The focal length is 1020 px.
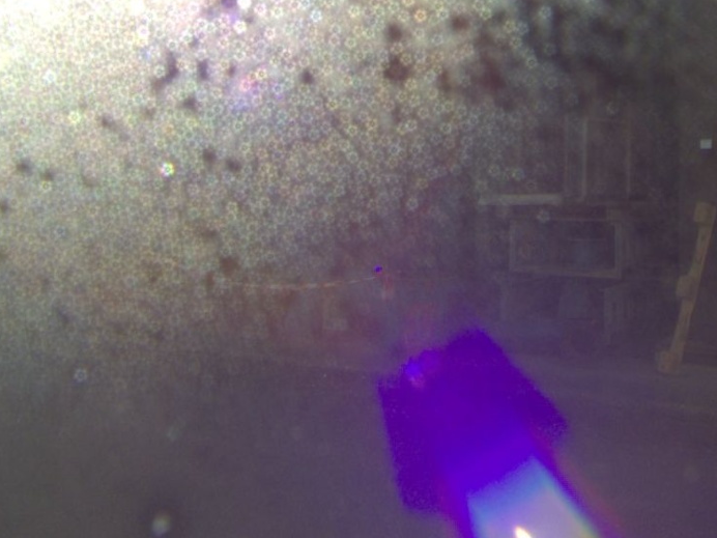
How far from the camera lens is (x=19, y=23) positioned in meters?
22.9

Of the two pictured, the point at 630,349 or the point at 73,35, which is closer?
the point at 630,349

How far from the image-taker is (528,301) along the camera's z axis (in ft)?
28.1

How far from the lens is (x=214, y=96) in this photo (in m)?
25.7

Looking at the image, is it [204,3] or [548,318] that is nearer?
[548,318]

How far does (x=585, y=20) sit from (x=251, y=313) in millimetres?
12094

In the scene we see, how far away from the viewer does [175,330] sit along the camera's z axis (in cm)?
888

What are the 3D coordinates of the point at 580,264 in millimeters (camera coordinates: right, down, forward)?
(1729, -43, 8075)

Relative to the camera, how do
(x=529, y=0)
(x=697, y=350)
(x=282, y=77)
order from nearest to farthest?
(x=697, y=350) → (x=529, y=0) → (x=282, y=77)

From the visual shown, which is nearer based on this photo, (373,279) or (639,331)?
(373,279)

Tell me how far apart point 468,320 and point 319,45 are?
16.2 m

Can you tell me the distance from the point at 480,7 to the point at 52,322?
12720mm

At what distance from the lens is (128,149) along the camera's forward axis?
2026 cm

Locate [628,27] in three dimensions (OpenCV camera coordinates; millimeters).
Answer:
(5376, -4638, 20211)

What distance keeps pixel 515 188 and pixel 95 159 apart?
12.8m

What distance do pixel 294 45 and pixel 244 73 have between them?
190 cm

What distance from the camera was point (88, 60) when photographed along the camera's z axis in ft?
89.0

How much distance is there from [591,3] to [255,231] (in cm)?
780

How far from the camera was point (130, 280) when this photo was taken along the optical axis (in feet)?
39.2

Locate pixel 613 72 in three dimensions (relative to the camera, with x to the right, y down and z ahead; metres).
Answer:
(5.19, -3.86, 20.66)

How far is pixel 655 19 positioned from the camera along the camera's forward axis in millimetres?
19397

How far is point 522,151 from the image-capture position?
859 centimetres

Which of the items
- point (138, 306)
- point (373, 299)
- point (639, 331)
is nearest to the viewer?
point (373, 299)
